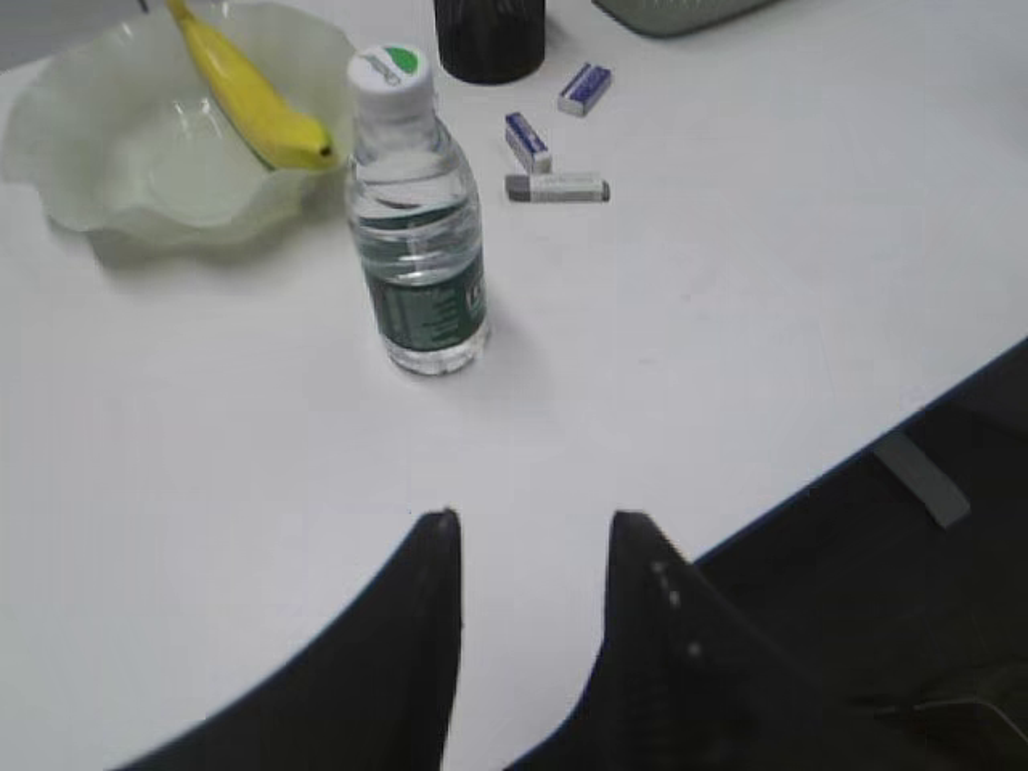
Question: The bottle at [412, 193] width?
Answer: Approximately 5.4 cm.

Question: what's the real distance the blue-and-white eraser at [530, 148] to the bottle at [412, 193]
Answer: Approximately 19.4 cm.

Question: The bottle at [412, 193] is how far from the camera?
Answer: Approximately 31.4 cm.

